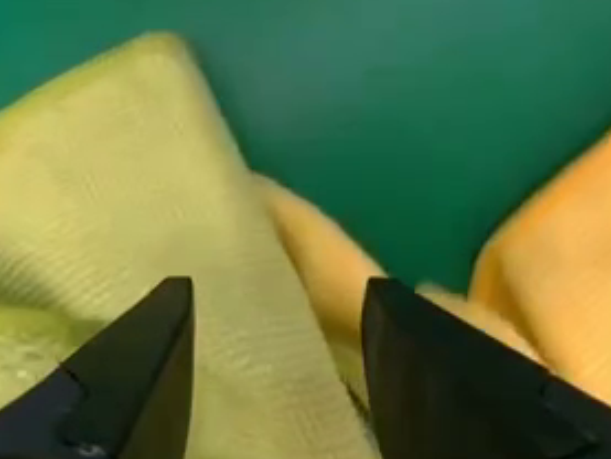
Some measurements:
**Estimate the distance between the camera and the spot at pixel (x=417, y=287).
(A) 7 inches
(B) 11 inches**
A

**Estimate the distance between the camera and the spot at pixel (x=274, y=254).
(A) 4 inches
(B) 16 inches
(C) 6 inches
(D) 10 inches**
C

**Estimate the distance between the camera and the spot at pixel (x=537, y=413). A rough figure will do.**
3 inches.

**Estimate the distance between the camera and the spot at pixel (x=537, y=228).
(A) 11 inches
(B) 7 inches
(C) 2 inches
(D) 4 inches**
B

